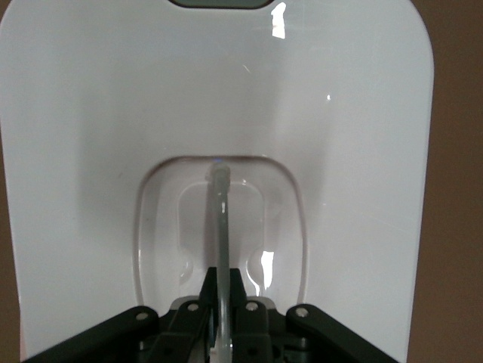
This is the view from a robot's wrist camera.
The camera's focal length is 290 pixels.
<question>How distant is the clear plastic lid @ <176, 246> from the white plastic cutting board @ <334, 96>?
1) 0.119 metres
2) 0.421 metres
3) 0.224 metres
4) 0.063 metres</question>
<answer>1)</answer>
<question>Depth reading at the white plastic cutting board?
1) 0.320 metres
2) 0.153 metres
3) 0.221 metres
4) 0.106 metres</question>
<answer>2)</answer>
